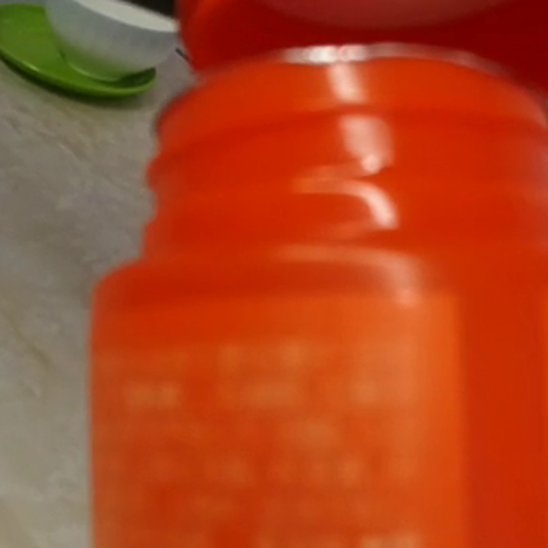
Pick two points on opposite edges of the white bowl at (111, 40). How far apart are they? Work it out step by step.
Actual span ≈ 9.8 cm
Opposite edges: (48, 14), (163, 60)
Apparent span = √((163 − 48)² + (60 − 14)²) = 124 px
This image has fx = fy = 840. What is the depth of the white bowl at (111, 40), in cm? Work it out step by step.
Depth = focal length × actual span / apparent span = 840 × 9.8 / 124 = 66.4 cm
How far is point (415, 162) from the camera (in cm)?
6.5
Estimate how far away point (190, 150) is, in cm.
7.2
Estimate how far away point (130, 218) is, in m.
0.528
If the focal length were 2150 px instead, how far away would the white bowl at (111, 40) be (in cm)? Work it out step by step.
Depth = focal length × actual span / apparent span = 2150 × 9.8 / 124 = 169.9 cm
